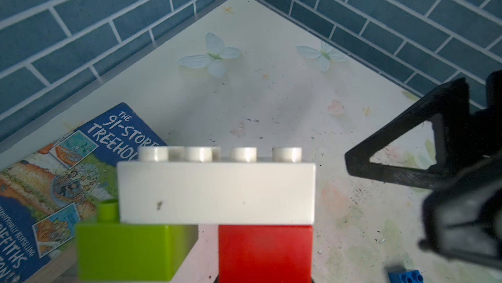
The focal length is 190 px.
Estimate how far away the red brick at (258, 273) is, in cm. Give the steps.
Real size ≈ 3.2 cm
Opposite edges: (219, 273), (311, 274)
Apparent size = √((311 − 219)² + (274 − 273)²) = 92 px
Distance = focal length × real size / apparent size = 190 × 3.2 / 92 = 6.6 cm
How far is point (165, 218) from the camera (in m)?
0.07
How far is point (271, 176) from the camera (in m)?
0.07
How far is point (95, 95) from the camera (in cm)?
29.9
